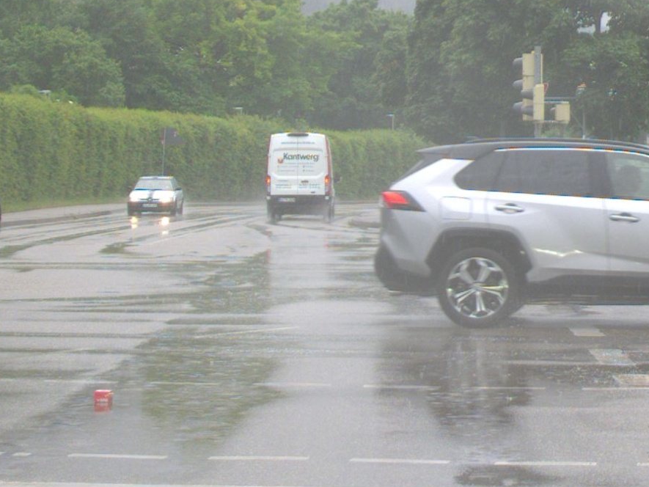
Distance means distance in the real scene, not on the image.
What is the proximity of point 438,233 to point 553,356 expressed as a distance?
147 cm

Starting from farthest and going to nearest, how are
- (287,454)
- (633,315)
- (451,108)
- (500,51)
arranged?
(451,108)
(500,51)
(633,315)
(287,454)

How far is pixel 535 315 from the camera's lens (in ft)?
71.7

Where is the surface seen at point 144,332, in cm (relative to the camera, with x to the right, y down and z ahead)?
(-156, 77, 2195)

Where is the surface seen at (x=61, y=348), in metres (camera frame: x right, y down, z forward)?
(-2.07, 0.82, 19.96)

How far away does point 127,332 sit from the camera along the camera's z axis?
22160mm

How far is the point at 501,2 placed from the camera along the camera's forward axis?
5894 cm

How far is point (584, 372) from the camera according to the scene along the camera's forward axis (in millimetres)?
21898

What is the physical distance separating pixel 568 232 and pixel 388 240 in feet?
5.23

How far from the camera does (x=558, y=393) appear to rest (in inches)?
860

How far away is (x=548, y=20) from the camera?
5886 cm

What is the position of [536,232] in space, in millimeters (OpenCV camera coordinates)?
(1849, -89, 21907)

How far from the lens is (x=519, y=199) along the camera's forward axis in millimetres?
21891

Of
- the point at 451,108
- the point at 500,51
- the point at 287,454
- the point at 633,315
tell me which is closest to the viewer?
the point at 287,454

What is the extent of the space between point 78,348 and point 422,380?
345 centimetres

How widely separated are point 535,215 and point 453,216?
0.72m

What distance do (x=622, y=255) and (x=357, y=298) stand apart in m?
2.42

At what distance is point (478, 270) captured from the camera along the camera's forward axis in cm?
2196

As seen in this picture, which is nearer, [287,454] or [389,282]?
[287,454]

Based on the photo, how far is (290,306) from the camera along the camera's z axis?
73.3 feet

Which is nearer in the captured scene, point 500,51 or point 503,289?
point 503,289

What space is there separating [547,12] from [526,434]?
37.6m

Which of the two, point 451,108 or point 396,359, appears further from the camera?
point 451,108
